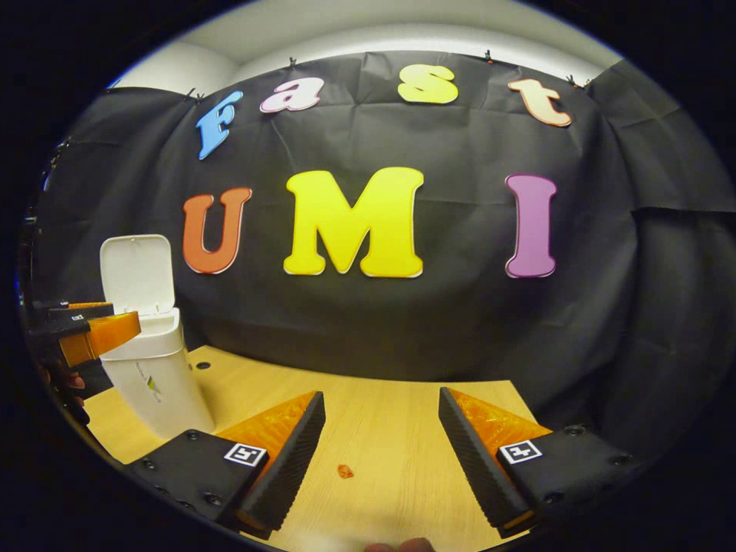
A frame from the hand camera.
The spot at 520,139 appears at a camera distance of 0.512 m.
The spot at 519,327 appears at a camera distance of 0.558 m.
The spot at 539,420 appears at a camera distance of 0.571 m.
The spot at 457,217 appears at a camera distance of 0.542 m.
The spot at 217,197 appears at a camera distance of 0.668 m.
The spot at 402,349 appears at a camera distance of 0.629 m.
